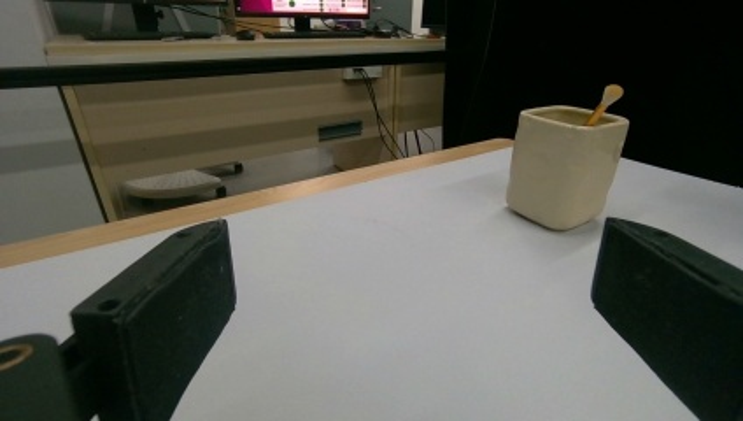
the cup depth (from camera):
34.2 cm.
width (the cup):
9.6 cm.
